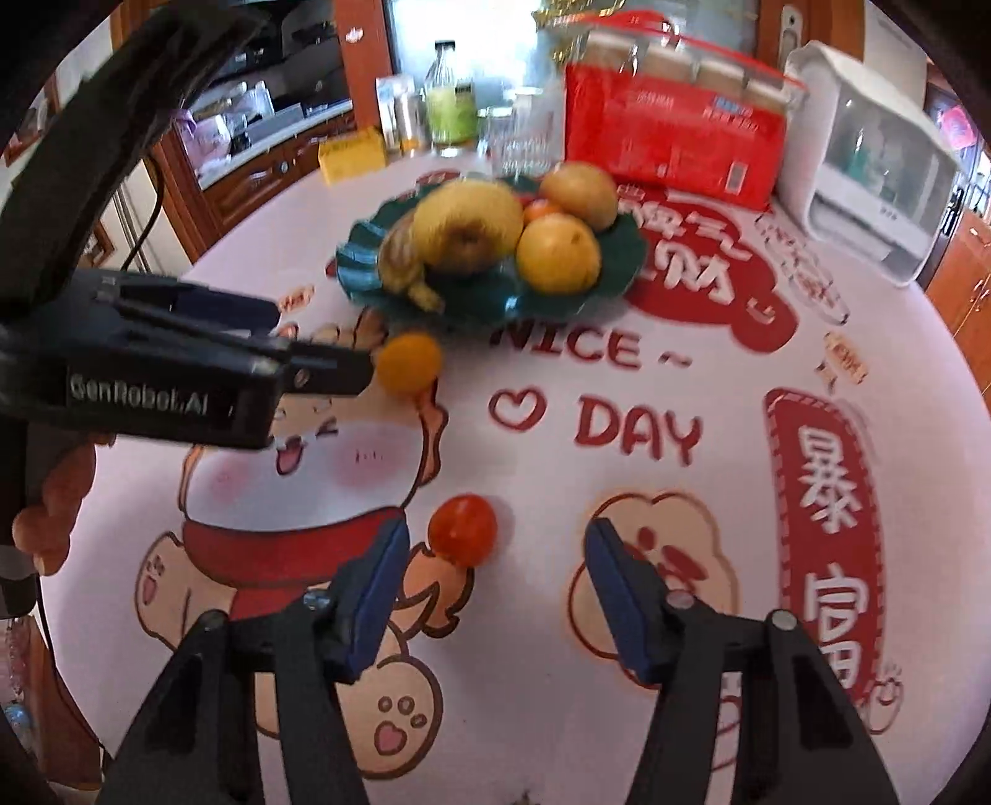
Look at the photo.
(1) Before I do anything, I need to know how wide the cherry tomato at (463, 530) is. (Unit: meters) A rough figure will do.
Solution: 0.03 meters
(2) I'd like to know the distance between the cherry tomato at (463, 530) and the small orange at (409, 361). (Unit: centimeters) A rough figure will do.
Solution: 9 centimeters
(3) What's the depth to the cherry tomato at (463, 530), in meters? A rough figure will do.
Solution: 0.14 meters
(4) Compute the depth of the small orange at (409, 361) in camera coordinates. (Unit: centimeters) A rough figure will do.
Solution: 19 centimeters
